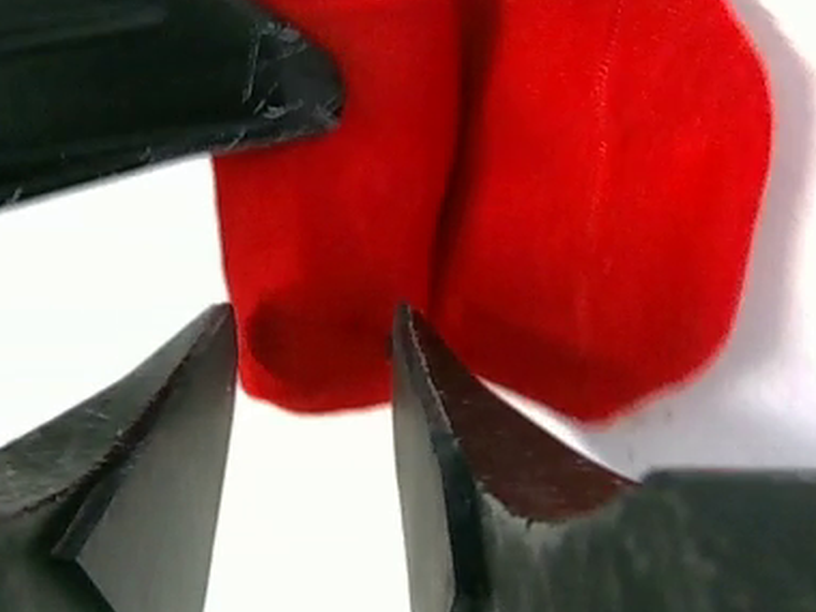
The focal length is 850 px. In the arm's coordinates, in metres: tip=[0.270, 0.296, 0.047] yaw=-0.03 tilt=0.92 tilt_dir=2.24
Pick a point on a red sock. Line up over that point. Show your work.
Red sock: at (327, 217)
Spot straight below the gripper: (311, 328)
Error right in the picture ~ 0.006 m
Error up in the picture ~ 0.020 m
Picture right, in the arm's axes = (cos(yaw), sin(yaw)) = (cos(-0.03), sin(-0.03)) = (1.000, -0.030)
Picture up, in the arm's axes = (-sin(yaw), cos(yaw)) = (0.030, 1.000)
Move = error right * picture right + error up * picture up = 0.006 * (1.000, -0.030) + 0.020 * (0.030, 1.000) = (0.007, 0.020) m
Target = tip + move = (0.270, 0.296) + (0.007, 0.020) = (0.277, 0.316) m
Distance to move = sqrt(0.007**2 + 0.020**2) = 0.021 m
Lined up before the move (within 0.02 m)? 0.021 >= 0.02, so no
